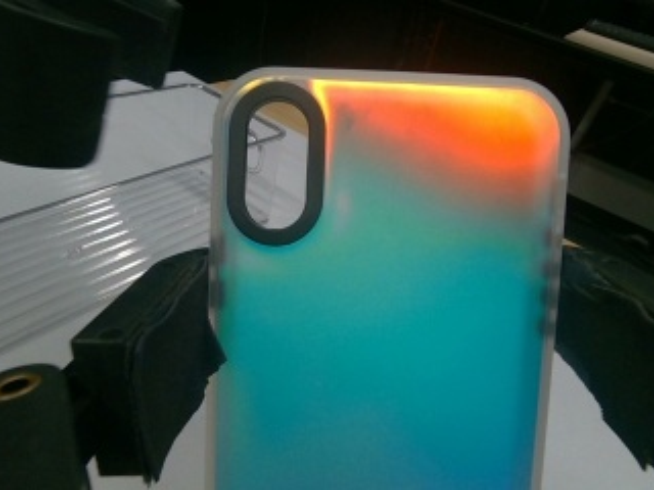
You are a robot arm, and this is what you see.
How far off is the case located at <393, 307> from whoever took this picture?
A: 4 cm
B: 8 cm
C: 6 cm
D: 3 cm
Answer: B
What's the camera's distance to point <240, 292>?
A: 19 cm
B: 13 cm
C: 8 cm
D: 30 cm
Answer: C
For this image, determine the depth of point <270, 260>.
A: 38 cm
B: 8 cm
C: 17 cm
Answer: B
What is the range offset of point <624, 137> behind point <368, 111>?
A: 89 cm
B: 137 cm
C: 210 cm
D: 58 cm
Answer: B
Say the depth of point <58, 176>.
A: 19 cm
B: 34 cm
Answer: B
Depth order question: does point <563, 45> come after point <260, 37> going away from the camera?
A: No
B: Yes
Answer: A
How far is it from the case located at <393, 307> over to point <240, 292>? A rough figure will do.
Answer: 3 cm
